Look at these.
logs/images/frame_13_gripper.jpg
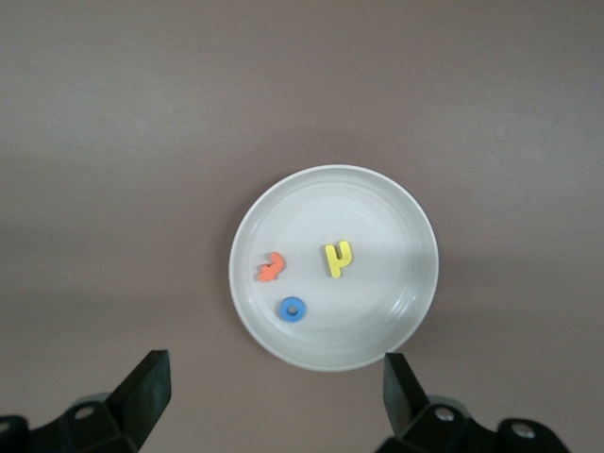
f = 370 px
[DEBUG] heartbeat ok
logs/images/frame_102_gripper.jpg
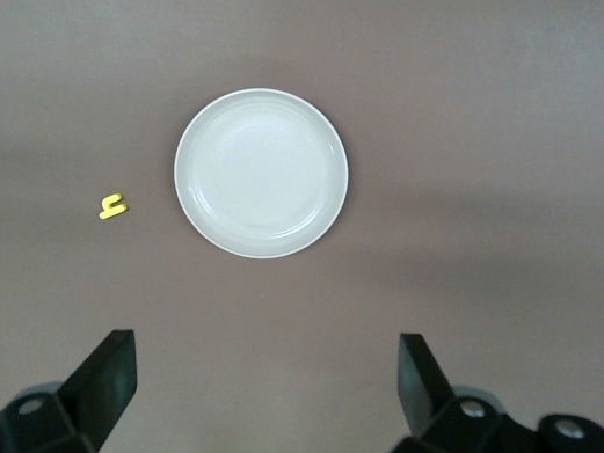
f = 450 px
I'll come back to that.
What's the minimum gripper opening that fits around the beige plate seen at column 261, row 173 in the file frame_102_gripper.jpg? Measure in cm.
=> approximately 20.0 cm
